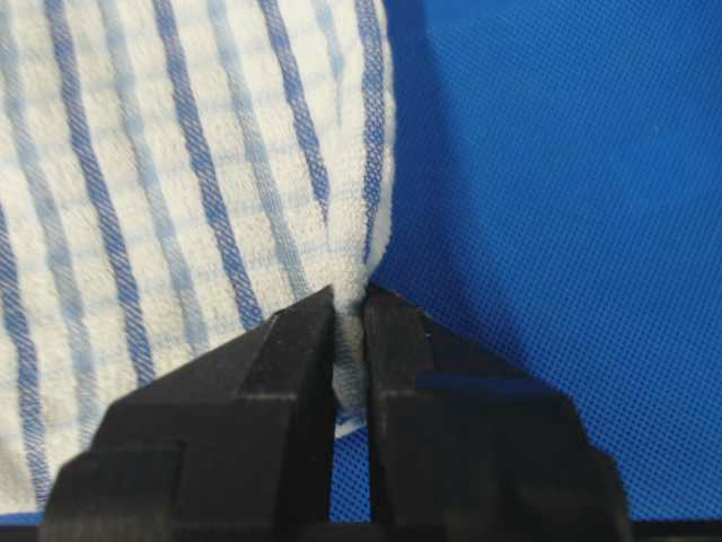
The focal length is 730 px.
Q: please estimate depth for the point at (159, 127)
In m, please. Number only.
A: 0.181
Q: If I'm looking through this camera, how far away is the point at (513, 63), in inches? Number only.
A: 7.0
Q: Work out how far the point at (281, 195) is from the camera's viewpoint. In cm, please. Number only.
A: 17.8
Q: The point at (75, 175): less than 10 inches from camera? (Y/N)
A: Y.
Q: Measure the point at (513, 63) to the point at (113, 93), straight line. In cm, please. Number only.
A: 9.9
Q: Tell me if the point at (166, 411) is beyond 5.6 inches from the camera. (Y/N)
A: N.
